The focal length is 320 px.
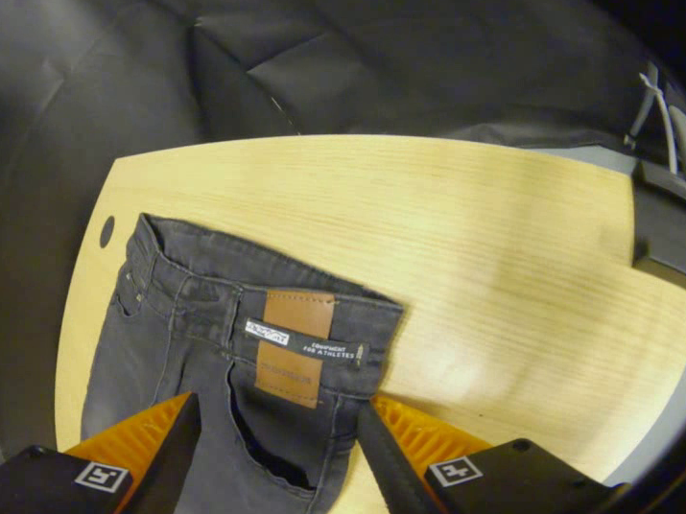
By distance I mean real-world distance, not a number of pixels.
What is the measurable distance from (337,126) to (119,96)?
0.613m

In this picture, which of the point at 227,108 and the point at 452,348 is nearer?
the point at 452,348

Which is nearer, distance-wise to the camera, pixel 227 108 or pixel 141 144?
pixel 141 144

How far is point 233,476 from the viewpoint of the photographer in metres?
0.150

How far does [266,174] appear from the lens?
0.754 feet

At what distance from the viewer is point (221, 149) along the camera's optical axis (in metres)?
0.274

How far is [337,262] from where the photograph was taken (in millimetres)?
181

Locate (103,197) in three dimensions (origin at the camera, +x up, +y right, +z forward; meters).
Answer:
(0.138, -0.437, 0.434)

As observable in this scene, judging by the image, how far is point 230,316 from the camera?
18.9cm

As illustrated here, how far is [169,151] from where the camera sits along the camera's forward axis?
0.336 metres

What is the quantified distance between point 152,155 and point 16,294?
413mm

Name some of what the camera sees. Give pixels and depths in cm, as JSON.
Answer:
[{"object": "waistband", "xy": [271, 302], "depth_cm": 17.7}, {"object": "small woven label", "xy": [304, 340], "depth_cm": 15.9}]

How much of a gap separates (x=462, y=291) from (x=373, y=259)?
5.3 centimetres

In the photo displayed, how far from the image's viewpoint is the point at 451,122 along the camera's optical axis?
0.820 meters

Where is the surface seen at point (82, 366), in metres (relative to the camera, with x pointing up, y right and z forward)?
(-0.203, -0.409, 0.329)

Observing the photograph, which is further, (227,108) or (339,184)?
(227,108)

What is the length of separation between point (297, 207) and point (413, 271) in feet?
0.310

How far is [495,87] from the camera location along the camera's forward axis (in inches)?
25.02
